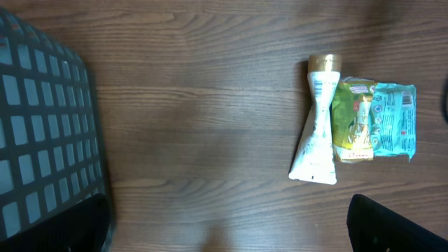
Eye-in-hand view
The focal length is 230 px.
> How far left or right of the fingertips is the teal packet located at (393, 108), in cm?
right: 27.7 cm
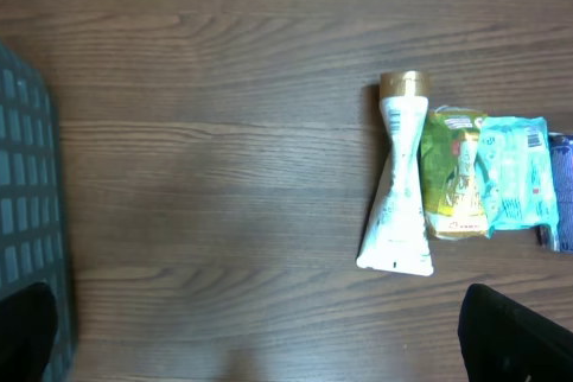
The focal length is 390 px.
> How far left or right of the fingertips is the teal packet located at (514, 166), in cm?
right: 28.1 cm
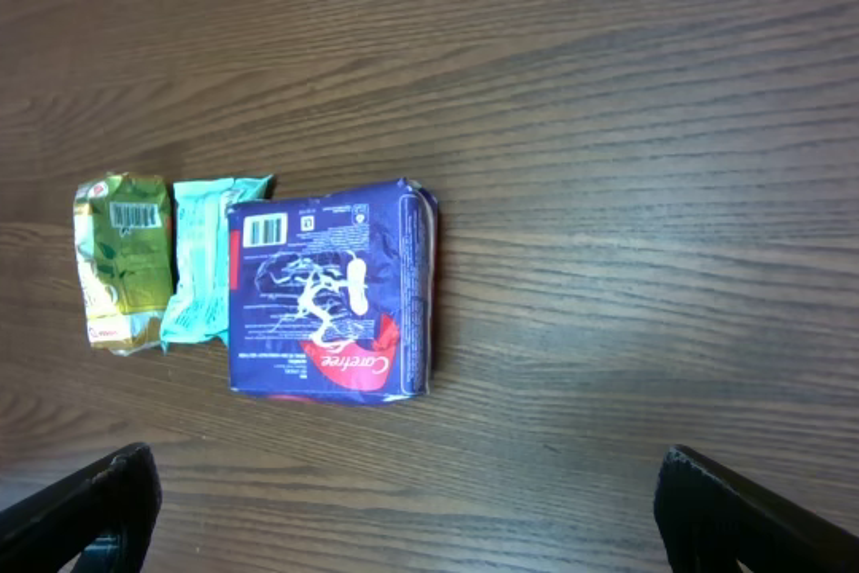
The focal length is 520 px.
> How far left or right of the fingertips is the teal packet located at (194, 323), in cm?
left: 14.8 cm
